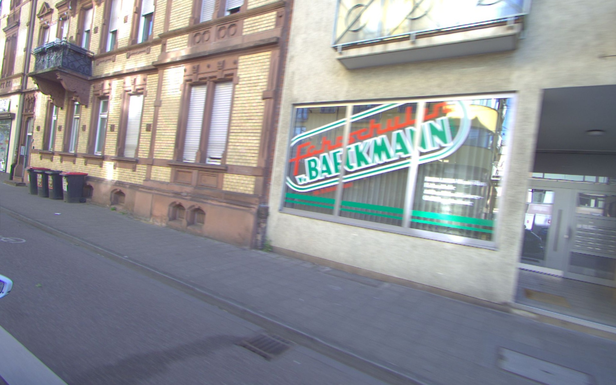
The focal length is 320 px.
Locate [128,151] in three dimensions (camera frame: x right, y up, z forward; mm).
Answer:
(-6256, 1657, 10949)

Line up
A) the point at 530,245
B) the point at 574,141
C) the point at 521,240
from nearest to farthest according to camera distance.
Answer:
the point at 521,240 → the point at 574,141 → the point at 530,245

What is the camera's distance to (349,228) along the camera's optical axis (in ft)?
20.0

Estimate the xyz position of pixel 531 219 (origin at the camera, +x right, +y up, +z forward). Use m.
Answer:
(5.72, -0.46, 8.17)

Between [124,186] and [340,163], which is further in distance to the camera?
[124,186]

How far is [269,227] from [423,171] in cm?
346

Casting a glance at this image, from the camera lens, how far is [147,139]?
32.8ft

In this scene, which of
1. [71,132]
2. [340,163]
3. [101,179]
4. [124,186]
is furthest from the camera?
[71,132]

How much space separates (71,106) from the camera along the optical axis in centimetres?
1339

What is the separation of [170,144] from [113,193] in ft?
11.7

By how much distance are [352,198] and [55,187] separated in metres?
11.6

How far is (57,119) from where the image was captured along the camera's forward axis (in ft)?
47.3

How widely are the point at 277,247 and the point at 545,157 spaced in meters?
7.13

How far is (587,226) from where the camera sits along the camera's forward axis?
24.7 ft

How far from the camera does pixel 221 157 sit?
7.90 metres

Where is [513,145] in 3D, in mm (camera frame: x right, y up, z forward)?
(3055, 803, 4733)

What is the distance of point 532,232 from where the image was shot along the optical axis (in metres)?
8.15

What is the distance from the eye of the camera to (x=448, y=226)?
5.20 metres

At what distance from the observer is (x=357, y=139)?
656cm

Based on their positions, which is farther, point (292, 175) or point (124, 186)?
point (124, 186)

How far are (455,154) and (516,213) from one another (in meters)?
1.40

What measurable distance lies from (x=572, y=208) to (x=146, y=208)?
1133 centimetres

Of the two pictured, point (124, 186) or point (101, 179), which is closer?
point (124, 186)
